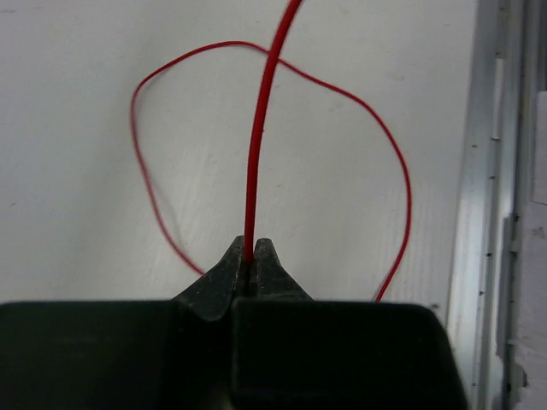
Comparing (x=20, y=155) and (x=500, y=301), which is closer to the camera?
(x=500, y=301)

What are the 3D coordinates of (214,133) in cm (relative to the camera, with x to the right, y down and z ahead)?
(-4.5, -6.5, 29.1)

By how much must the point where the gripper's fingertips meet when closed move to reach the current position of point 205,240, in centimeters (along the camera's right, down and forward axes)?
(-4.4, 0.9, 11.9)

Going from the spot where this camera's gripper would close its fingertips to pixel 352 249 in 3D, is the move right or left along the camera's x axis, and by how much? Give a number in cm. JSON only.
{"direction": "right", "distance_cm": 6.9}

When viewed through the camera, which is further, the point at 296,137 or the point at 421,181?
the point at 296,137

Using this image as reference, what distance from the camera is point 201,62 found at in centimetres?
31.1

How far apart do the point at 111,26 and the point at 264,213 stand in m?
0.257

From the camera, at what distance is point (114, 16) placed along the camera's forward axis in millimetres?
342

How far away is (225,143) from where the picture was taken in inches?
11.31

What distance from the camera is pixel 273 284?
91 mm

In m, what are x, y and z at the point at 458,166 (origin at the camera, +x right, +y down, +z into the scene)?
(0.145, -0.031, 0.253)

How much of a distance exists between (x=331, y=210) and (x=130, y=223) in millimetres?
167

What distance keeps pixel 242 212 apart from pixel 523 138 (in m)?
0.223

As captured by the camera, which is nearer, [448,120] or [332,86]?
[448,120]

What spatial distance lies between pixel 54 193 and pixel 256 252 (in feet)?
0.858

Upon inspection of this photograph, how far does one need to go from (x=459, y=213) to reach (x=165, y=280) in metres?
0.230

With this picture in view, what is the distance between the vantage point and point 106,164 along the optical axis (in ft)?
0.984

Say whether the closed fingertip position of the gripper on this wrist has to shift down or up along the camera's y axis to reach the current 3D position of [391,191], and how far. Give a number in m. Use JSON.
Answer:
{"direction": "up", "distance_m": 0.029}

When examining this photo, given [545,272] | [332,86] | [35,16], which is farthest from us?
[35,16]

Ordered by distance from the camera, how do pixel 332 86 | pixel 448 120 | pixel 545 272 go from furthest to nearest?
pixel 332 86 > pixel 448 120 > pixel 545 272

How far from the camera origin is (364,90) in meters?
0.280

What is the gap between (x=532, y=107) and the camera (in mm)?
255

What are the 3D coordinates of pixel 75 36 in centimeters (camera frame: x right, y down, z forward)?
(-19.8, -17.8, 34.4)

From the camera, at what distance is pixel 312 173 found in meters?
0.269

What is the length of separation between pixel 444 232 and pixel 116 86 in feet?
1.033

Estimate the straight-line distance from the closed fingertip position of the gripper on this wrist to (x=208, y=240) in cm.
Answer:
12.6

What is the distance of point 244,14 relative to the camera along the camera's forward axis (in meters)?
0.318
